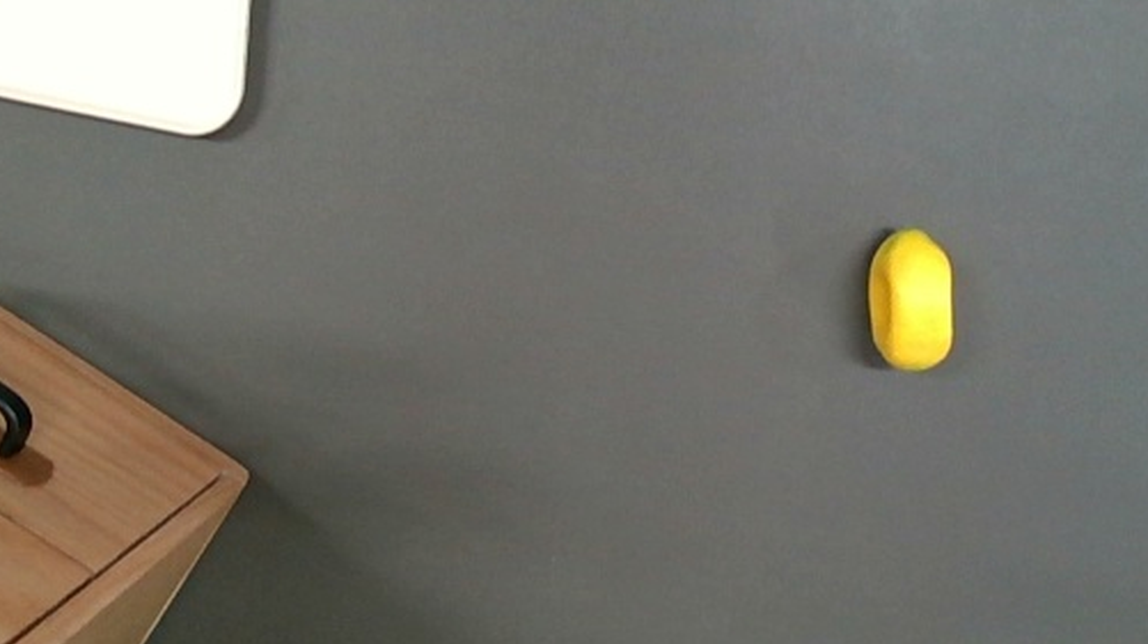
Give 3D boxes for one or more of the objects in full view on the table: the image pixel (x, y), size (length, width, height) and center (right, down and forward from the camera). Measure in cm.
- yellow oval object: [910, 278]; [7.8, 4.1, 5.2]; [19.8, -1.5, 52.9] cm

